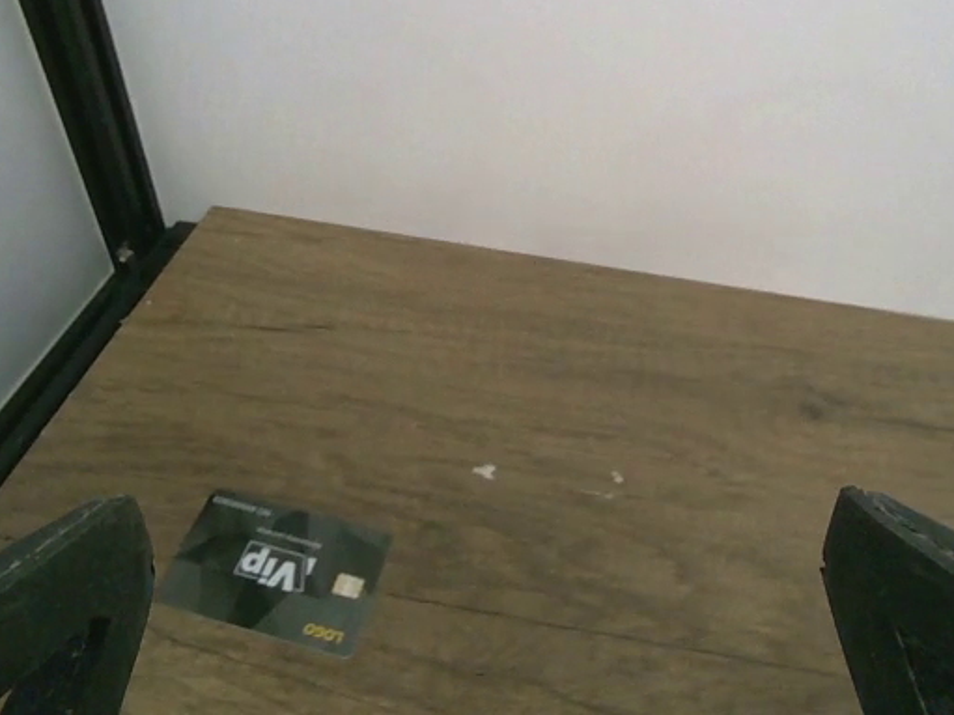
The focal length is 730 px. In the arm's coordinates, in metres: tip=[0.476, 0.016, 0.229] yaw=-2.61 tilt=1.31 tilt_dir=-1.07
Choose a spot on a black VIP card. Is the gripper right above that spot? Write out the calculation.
Black VIP card: at (286, 574)
Going straight down, the gripper lands: below the picture
Offset right in the picture ≈ -0.067 m
Offset up in the picture ≈ 0.103 m
Picture right, in the arm's axes = (cos(yaw), sin(yaw)) = (cos(-2.61), sin(-2.61)) = (-0.862, -0.507)
Picture up, in the arm's axes = (-sin(yaw), cos(yaw)) = (0.507, -0.862)
Move = offset right × picture right + offset up × picture up = -0.067 × (-0.862, -0.507) + 0.103 × (0.507, -0.862) = (0.110, -0.055) m
Goal = tip + move = (0.476, 0.016) + (0.110, -0.055) = (0.586, -0.039) m
Distance to move = √(0.110² + (-0.055)²) = 0.123 m
Lined up (within 0.02 m)? 0.123 ≥ 0.02, so no
